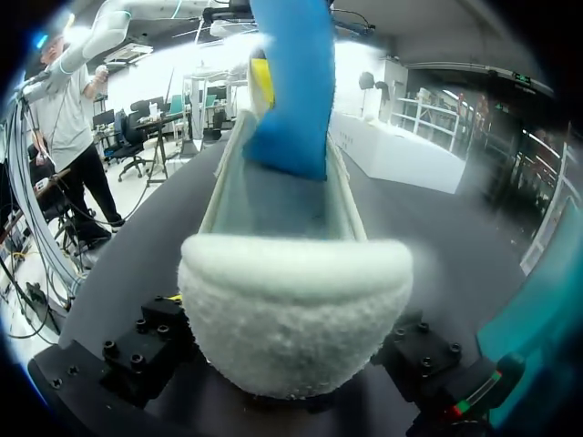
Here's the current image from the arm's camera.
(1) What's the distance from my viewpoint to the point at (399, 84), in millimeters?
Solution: 3273
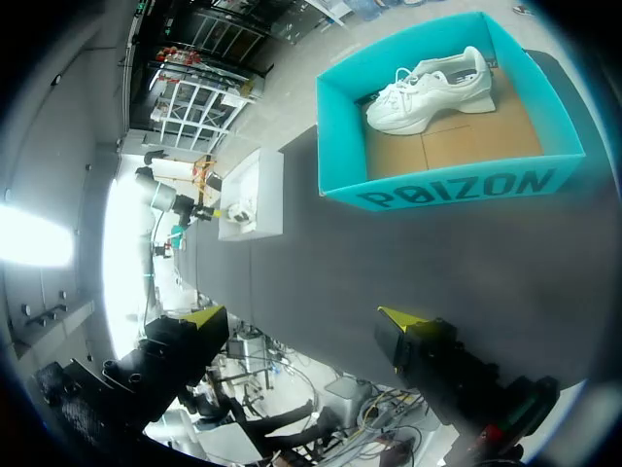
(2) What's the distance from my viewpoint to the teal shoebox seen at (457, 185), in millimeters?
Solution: 208
